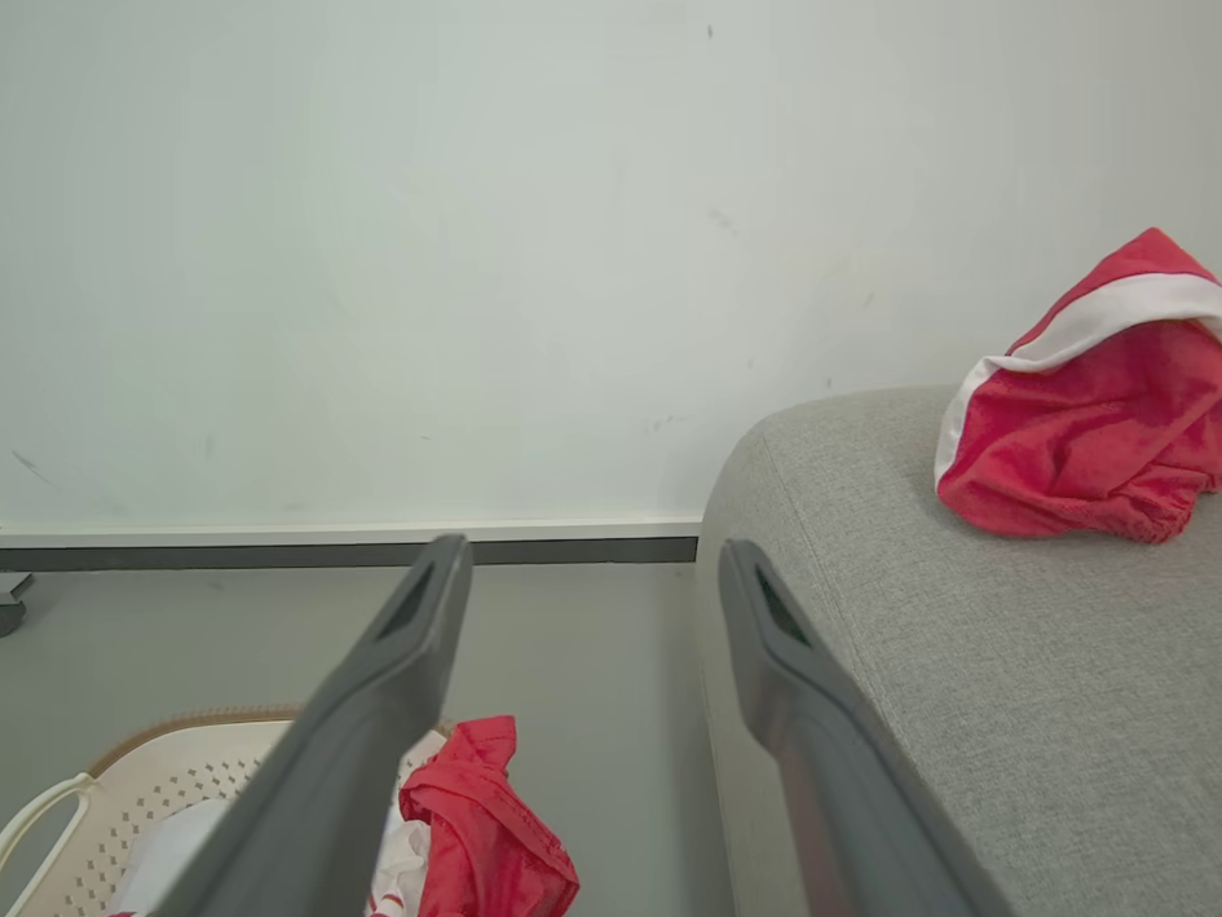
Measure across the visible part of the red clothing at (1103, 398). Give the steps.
True span: about 10.5 cm
Opposite edges: (1039, 322), (1193, 505)
Span in the image = sqrt((1193 - 1039)^2 + (505 - 322)^2) = 239 px
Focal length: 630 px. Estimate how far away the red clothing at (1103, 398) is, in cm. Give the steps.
Distance = focal length * true span / span in the image = 630 * 10.5 / 239 = 27.7 cm
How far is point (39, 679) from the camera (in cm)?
73.4
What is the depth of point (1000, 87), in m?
0.561
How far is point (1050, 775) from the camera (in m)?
0.209
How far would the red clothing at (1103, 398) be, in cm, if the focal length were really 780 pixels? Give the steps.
Distance = focal length * true span / span in the image = 780 * 10.5 / 239 = 34.3 cm
